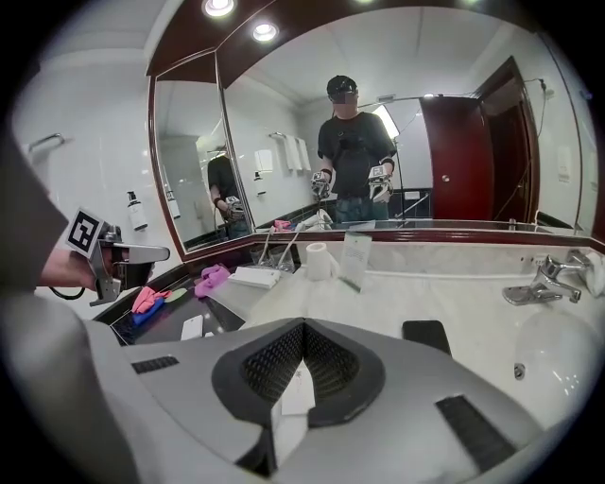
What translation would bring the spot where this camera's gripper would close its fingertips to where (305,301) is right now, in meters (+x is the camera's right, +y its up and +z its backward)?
(0.011, -0.096, -0.256)

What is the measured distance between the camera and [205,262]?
61.3 cm

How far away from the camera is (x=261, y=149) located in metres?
1.026

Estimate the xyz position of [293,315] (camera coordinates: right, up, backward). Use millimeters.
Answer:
(-26, -171, -324)

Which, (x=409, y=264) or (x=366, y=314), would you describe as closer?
(x=366, y=314)

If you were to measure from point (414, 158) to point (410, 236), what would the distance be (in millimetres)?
1812

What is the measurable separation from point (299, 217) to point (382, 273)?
122.9 cm

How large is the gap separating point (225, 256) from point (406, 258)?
0.716 meters

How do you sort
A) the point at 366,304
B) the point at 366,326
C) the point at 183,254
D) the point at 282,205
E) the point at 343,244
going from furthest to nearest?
the point at 282,205, the point at 183,254, the point at 343,244, the point at 366,304, the point at 366,326

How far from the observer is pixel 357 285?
0.347 m

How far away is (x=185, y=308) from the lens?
39.9 cm

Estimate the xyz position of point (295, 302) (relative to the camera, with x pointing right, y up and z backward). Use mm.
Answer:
(-24, -154, -366)

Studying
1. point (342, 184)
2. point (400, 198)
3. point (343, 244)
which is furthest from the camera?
point (400, 198)

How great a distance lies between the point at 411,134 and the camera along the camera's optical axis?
112.2 cm

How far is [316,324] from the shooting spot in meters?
0.094

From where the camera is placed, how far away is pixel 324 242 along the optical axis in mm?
444

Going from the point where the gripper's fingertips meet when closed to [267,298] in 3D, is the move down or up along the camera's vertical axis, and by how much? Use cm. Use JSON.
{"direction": "down", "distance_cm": 8.6}

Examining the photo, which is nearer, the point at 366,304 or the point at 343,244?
the point at 366,304

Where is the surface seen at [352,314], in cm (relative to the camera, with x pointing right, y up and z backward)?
(10.6, -15.4, -28.9)

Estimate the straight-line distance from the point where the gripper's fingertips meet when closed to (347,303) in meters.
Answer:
0.257

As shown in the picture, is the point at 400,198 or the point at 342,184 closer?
the point at 342,184

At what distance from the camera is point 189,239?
1.454m

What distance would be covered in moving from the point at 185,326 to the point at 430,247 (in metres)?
0.701

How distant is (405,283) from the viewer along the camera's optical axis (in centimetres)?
32.8

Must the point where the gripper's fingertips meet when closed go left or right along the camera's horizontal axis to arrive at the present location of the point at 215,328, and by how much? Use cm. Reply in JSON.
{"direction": "left", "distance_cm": 23.0}

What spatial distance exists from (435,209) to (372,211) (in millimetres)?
974

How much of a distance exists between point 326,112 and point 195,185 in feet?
6.031
